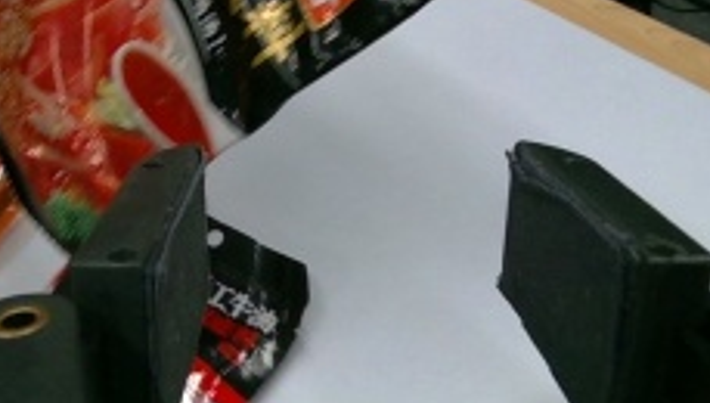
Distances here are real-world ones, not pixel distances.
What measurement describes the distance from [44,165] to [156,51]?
0.059 m

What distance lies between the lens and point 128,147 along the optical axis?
0.669 ft

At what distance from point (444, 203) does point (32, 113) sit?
198 mm

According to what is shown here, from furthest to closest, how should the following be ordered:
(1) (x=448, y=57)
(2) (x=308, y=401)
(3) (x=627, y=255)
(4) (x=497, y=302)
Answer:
1. (1) (x=448, y=57)
2. (4) (x=497, y=302)
3. (2) (x=308, y=401)
4. (3) (x=627, y=255)

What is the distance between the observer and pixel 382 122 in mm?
381

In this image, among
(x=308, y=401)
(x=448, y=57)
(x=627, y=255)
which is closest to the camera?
(x=627, y=255)

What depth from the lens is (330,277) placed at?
30.9 centimetres

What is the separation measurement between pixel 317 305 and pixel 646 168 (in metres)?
0.187

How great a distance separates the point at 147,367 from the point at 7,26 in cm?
19.4

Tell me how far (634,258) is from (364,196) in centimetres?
27.1

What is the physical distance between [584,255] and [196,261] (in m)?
0.048

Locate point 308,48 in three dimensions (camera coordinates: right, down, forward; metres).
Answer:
(-0.013, -0.043, 0.184)

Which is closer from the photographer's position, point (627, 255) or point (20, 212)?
point (627, 255)

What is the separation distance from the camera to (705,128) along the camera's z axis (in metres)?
0.381

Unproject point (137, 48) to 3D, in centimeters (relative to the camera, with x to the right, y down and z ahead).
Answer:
(-6.7, -4.7, 19.9)

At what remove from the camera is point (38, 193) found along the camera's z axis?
220 millimetres

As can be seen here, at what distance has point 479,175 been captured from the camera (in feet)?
1.162

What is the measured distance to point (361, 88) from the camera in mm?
403

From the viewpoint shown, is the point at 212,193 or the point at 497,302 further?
the point at 212,193

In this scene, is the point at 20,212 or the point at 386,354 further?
the point at 20,212

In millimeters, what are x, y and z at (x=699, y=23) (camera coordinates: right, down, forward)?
(835, -437, 1676)

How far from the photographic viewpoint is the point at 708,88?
432mm

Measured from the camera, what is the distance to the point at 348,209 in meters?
0.336
